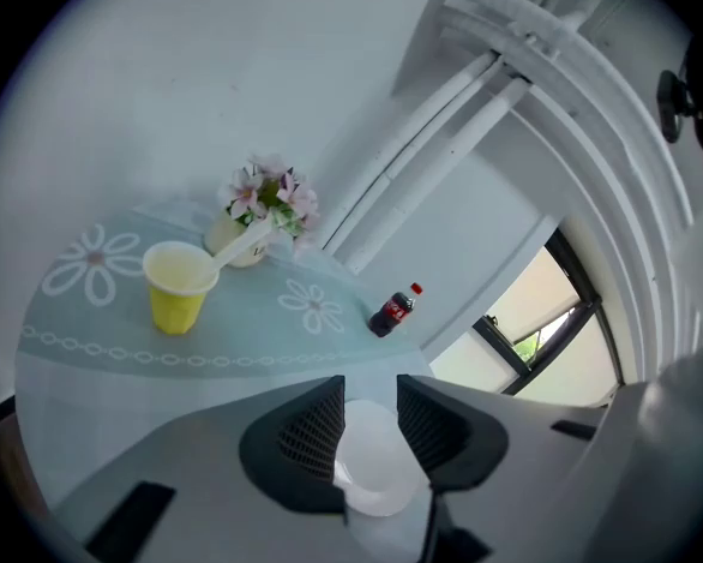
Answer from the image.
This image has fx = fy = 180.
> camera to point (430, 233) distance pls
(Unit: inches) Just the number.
31.6
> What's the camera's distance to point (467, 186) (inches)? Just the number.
28.3
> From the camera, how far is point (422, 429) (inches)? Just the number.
2.5
